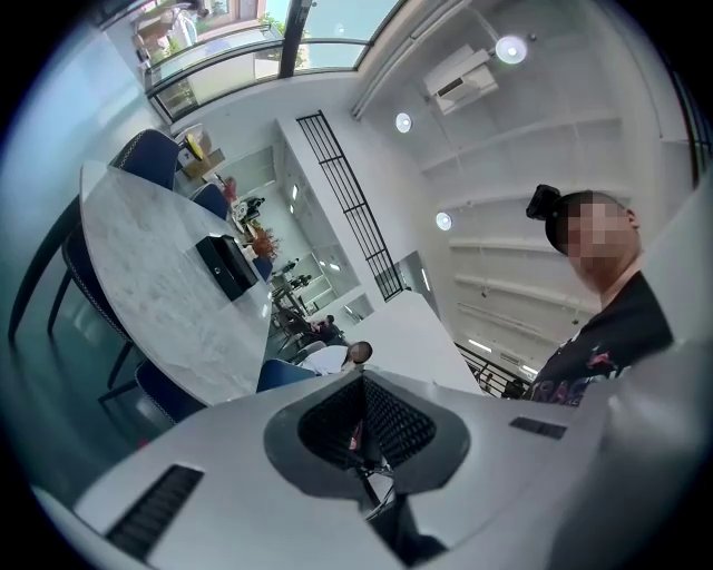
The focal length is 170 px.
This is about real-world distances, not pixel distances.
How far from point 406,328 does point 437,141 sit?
5040 mm

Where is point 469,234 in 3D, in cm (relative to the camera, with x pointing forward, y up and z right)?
(480.9, 175.5, 365.2)

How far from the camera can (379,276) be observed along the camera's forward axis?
206.45 inches

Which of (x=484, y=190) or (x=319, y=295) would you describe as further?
(x=319, y=295)

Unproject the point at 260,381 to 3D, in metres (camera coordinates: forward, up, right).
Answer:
(0.654, -0.430, -0.448)

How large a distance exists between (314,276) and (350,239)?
2335 millimetres

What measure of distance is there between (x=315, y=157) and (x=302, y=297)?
449.5 centimetres

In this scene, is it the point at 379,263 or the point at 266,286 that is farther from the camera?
the point at 379,263

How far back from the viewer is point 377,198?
445.7 cm

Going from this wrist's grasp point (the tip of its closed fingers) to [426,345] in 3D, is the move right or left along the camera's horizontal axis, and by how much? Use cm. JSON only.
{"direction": "right", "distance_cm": 143.1}

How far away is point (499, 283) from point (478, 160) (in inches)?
148.88

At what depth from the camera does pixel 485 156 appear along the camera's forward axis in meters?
2.963

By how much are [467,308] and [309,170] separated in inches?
290.67

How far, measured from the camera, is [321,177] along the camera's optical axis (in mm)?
3813

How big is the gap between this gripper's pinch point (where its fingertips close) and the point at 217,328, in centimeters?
44.4

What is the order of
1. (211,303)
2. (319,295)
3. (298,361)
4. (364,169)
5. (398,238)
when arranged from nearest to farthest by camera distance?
(211,303)
(298,361)
(364,169)
(398,238)
(319,295)

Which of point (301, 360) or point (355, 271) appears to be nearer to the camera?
point (301, 360)

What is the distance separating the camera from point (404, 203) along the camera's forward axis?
475.6 centimetres

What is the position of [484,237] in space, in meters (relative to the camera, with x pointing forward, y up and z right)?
(4.426, 1.563, 3.919)

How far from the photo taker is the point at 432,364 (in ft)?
9.602

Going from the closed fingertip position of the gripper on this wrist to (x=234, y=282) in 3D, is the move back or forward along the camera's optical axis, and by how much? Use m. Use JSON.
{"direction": "forward", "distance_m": 0.396}

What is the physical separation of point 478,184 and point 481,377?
16.980ft

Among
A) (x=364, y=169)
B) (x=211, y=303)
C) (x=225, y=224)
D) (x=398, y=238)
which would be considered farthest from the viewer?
(x=398, y=238)

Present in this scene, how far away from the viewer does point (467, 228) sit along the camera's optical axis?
4.763 metres

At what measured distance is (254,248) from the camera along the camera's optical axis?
988 millimetres

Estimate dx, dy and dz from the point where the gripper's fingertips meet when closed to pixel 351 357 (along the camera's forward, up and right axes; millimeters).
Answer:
(1486, -642, -72)

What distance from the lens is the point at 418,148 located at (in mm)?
3991
